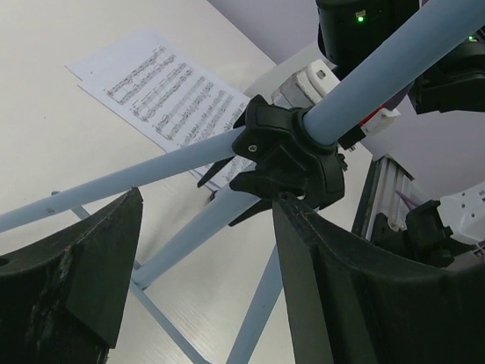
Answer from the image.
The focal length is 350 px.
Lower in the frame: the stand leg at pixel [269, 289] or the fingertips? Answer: The stand leg at pixel [269, 289].
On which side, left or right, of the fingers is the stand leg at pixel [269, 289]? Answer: Right.
